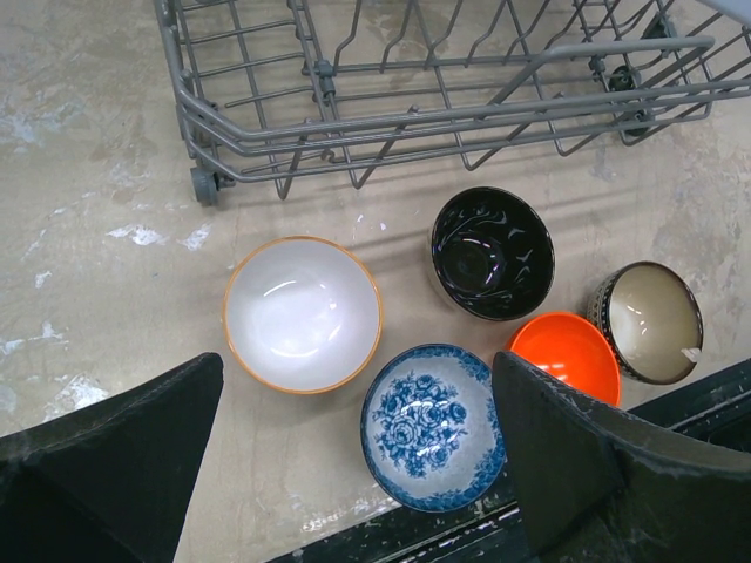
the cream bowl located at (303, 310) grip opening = 11 cm
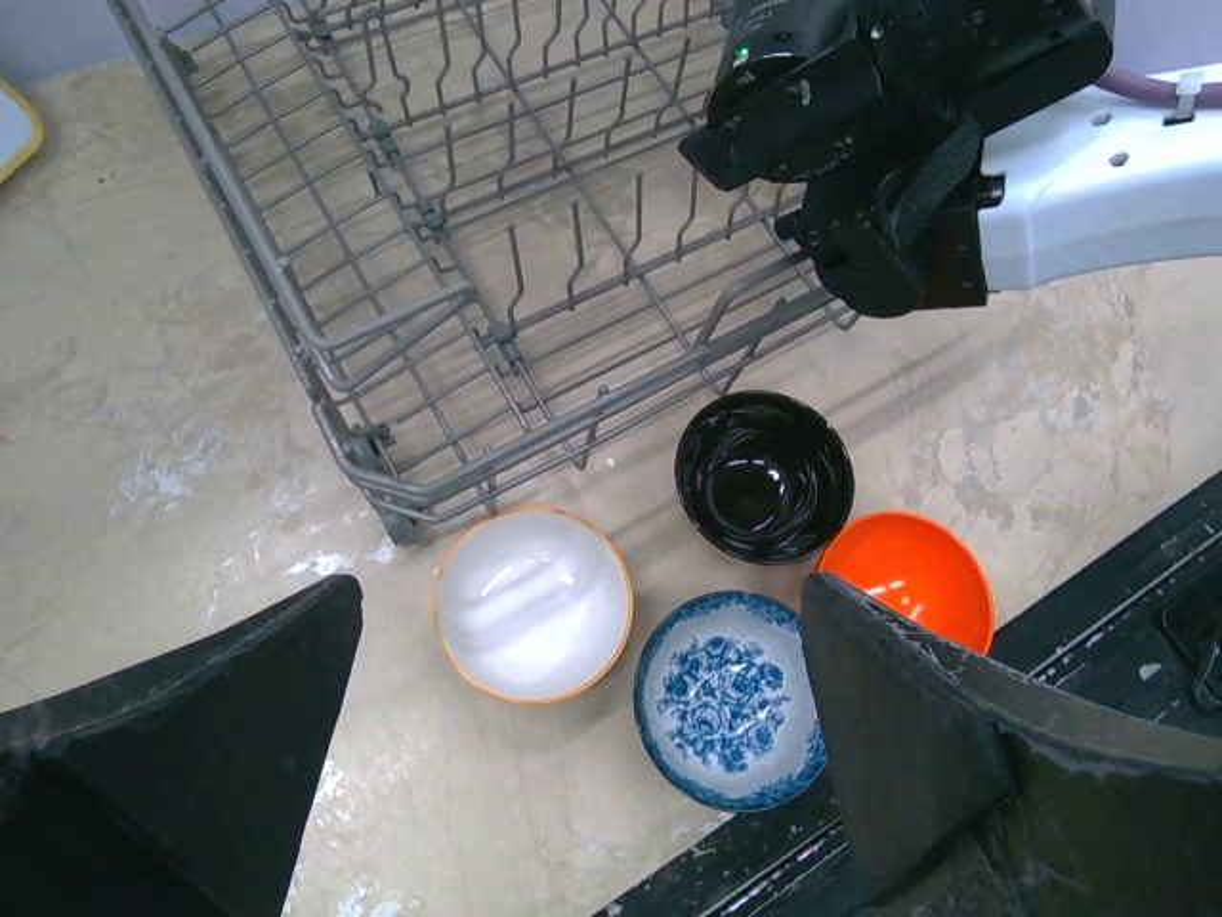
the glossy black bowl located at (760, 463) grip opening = 11 cm
